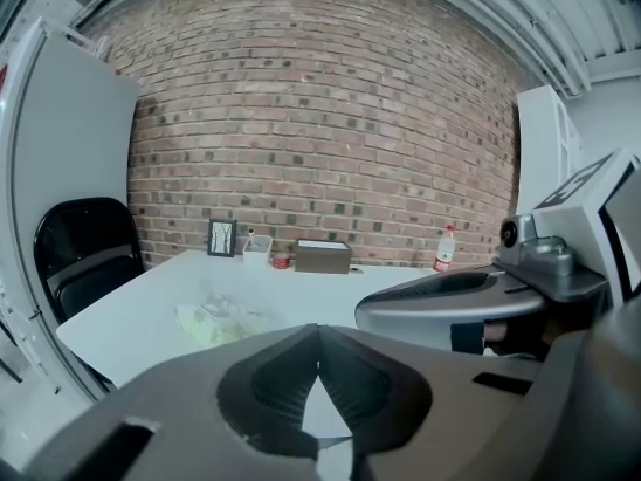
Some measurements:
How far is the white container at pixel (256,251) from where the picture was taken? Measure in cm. It's about 65.5 cm away.
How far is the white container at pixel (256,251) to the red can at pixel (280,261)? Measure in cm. Roughly 11.0 cm.
